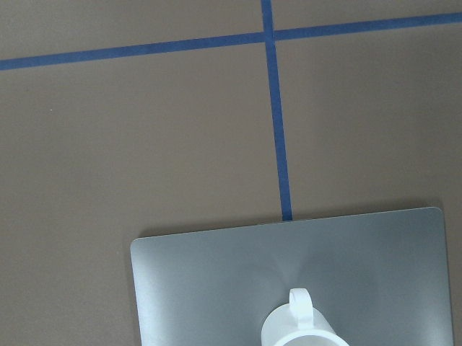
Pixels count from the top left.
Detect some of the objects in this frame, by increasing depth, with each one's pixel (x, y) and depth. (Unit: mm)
- white mug: [297, 322], 277 mm
- gray laptop: [378, 279], 333 mm

